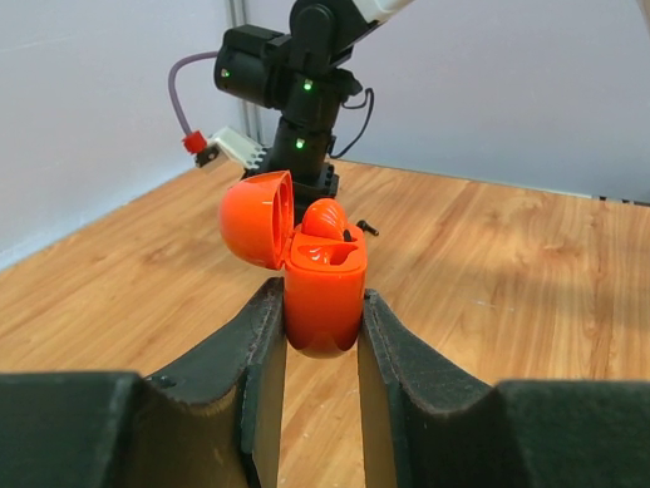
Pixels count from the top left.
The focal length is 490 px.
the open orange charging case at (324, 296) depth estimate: 0.11 m
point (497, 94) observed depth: 0.76 m
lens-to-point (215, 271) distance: 0.57 m
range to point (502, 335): 0.45 m
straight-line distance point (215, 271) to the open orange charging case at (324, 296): 0.47 m
